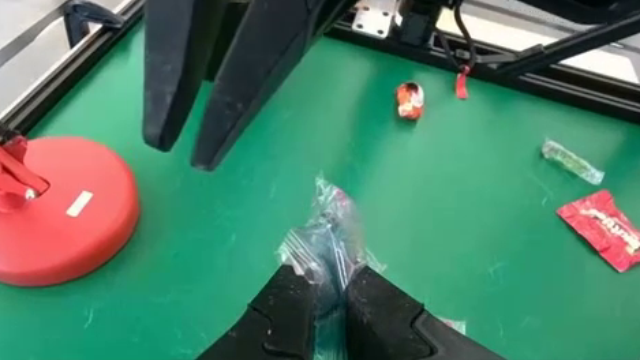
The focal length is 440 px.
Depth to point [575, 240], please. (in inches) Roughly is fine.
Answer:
about 19 inches
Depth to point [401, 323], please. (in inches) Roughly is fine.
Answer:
about 3 inches
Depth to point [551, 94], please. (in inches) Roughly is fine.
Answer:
about 25 inches
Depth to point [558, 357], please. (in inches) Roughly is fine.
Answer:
about 15 inches
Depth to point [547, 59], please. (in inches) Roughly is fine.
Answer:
about 25 inches
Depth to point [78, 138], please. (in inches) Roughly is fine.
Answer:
about 16 inches
